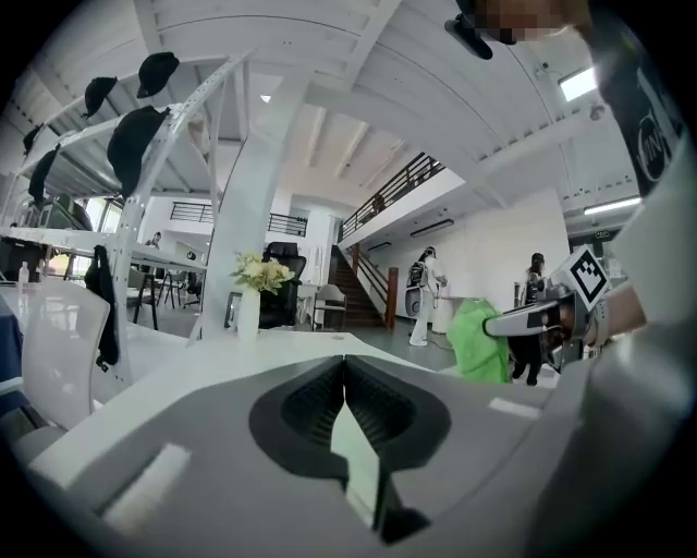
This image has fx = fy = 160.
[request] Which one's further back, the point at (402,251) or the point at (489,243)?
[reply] The point at (402,251)
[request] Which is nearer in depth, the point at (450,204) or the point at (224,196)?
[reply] The point at (224,196)
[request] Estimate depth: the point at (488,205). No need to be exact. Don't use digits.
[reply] Nine feet
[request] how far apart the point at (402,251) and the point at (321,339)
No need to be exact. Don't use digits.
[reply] Sixteen feet
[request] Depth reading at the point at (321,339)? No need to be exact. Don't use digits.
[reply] Two feet
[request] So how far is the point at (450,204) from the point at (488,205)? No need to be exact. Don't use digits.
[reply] Three feet
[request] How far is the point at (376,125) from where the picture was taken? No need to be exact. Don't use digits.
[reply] Four feet
